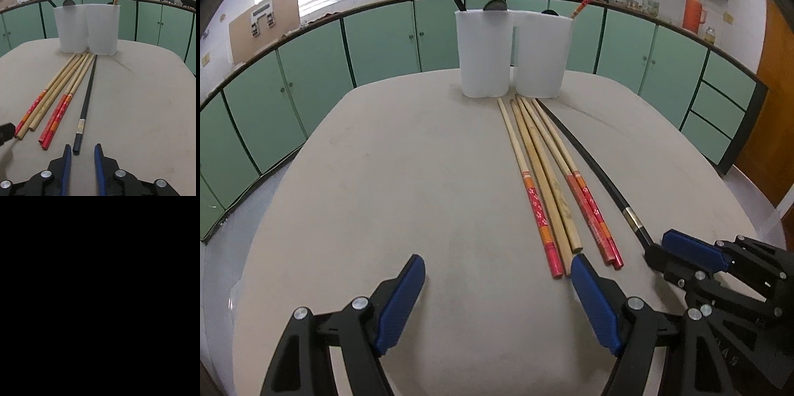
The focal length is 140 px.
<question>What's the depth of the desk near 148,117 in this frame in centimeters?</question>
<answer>15.4 cm</answer>
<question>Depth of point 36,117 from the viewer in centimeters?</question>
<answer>14.5 cm</answer>
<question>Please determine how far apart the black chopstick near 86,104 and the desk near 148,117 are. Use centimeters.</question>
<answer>7.9 cm</answer>
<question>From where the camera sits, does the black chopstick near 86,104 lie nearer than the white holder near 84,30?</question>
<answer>yes</answer>
